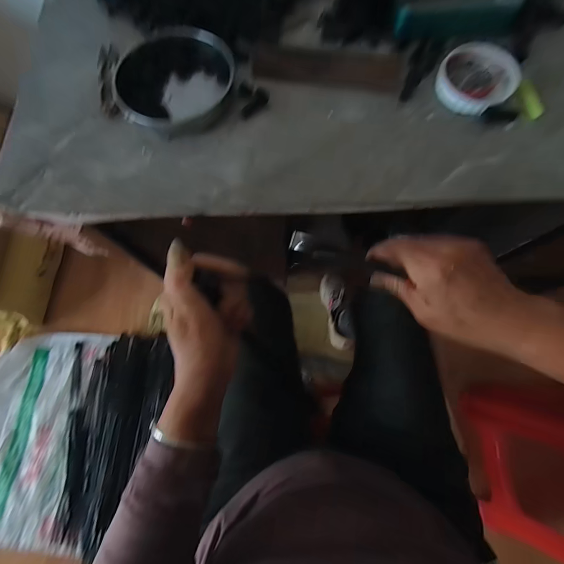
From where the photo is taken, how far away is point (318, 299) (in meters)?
1.089

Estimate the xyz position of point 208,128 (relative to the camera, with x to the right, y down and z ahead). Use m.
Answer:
(-0.089, -0.187, 0.373)

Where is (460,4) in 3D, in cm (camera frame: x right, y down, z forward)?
(25.4, -39.5, 43.6)

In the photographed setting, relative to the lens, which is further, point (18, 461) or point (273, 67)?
point (18, 461)

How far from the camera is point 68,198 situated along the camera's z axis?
0.351 metres

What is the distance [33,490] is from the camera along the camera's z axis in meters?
0.988

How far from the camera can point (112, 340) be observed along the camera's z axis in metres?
1.079

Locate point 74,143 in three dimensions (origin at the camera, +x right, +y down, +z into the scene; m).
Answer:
(-0.253, -0.169, 0.373)

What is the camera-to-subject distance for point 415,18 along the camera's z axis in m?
0.383

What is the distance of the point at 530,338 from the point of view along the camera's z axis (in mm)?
218

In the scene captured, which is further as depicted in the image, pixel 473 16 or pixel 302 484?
pixel 473 16

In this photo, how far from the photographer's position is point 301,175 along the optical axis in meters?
0.347

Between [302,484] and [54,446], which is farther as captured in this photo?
[54,446]

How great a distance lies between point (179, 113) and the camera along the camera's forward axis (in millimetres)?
386

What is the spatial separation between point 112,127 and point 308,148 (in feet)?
0.807

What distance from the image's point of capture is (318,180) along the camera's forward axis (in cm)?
35.1

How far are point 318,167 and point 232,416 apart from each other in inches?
14.22

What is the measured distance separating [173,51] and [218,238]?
247 millimetres

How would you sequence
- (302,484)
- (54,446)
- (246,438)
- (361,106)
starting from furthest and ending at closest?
(54,446), (246,438), (361,106), (302,484)

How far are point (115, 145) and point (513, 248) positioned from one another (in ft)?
2.609

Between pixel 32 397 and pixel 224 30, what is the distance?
4.096ft

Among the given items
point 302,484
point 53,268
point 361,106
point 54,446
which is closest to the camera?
point 302,484

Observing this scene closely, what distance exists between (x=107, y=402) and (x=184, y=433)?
0.990m
